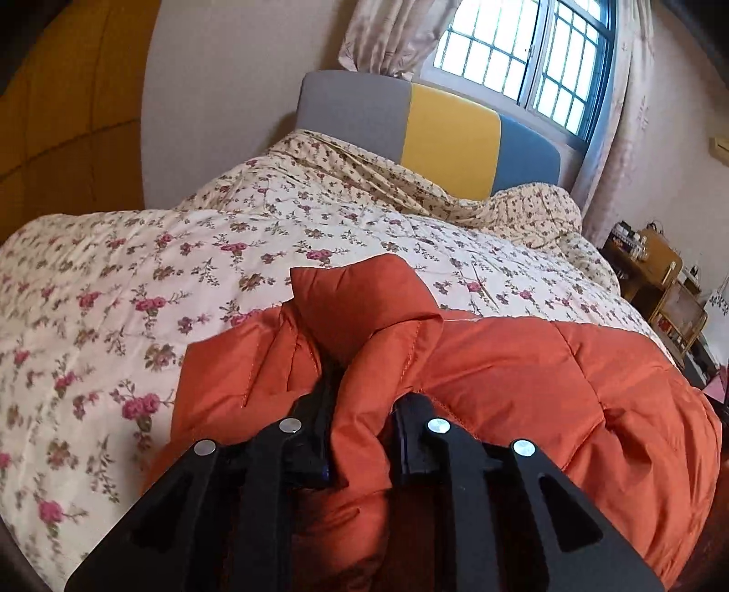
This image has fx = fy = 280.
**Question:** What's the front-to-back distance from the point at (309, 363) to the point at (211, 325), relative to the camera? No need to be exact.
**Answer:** About 7 centimetres

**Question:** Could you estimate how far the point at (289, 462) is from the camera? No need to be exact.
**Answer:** About 7 centimetres

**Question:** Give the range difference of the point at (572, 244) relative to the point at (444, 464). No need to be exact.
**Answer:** About 82 centimetres

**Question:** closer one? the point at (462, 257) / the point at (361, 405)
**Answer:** The point at (361, 405)

